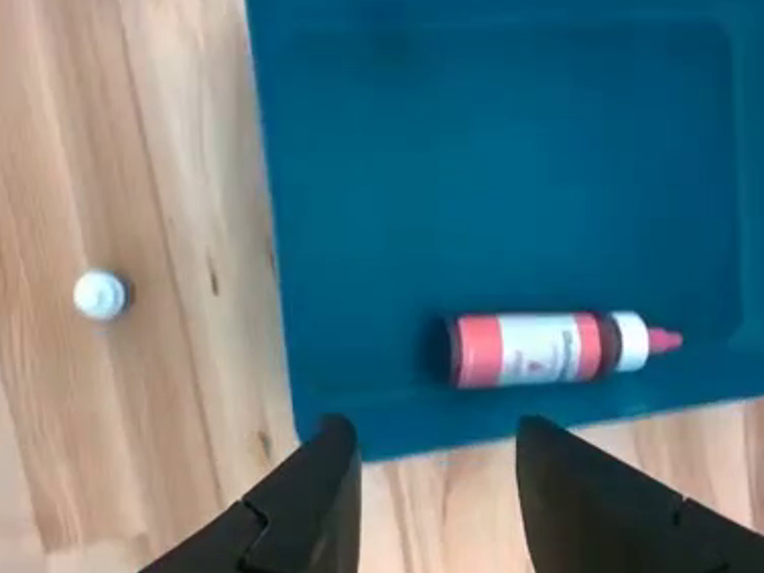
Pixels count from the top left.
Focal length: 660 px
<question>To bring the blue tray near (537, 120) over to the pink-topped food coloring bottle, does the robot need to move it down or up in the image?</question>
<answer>down</answer>
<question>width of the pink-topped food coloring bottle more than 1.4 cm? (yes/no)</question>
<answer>Yes</answer>
